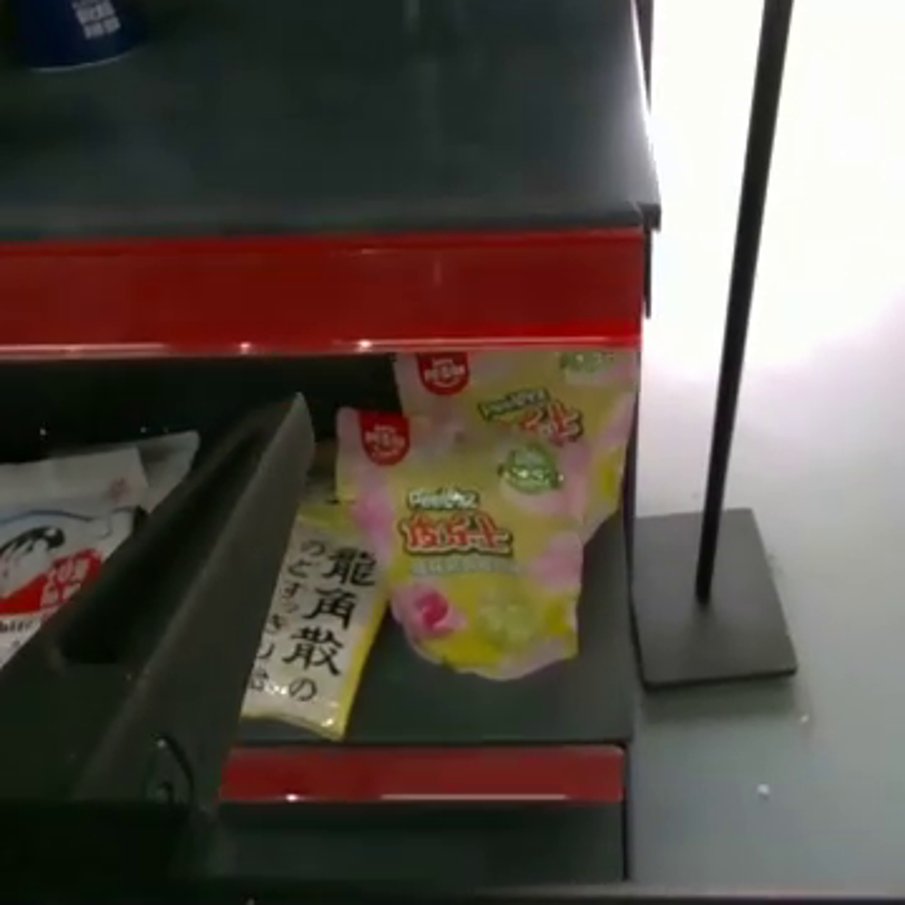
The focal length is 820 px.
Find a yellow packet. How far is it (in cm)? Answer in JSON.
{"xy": [466, 511], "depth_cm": 52.6}
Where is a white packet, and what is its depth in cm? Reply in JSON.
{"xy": [51, 524], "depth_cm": 65.5}
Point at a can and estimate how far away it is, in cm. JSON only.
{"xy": [74, 41], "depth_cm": 37.3}
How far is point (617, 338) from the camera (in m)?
0.28
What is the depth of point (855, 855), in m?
0.96
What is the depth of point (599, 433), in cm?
60.5
